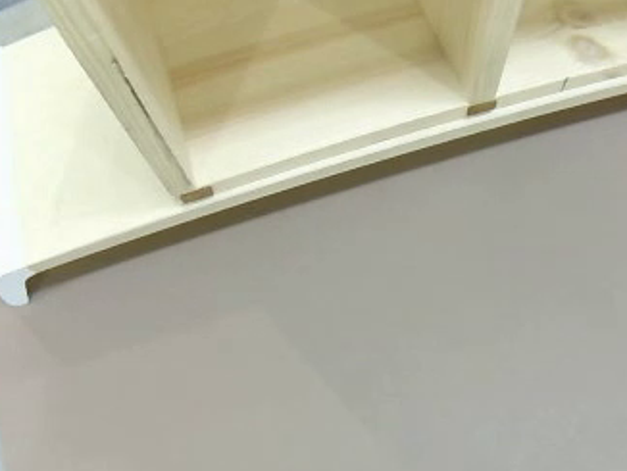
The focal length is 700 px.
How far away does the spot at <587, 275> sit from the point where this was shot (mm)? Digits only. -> 460
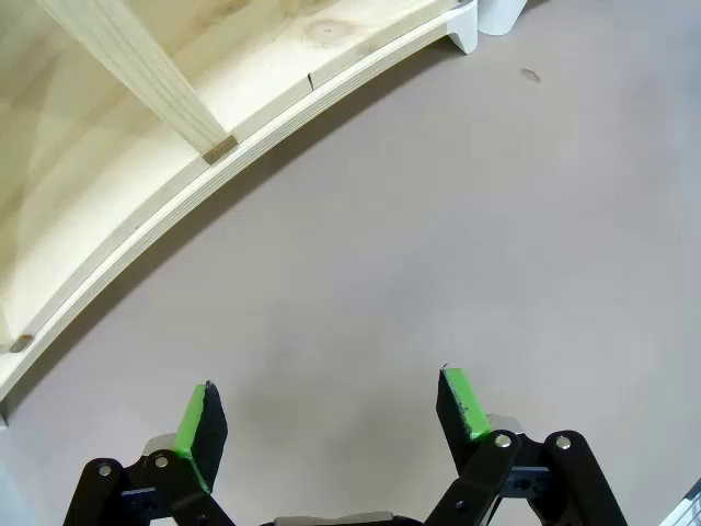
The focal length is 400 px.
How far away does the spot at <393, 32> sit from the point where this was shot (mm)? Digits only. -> 199
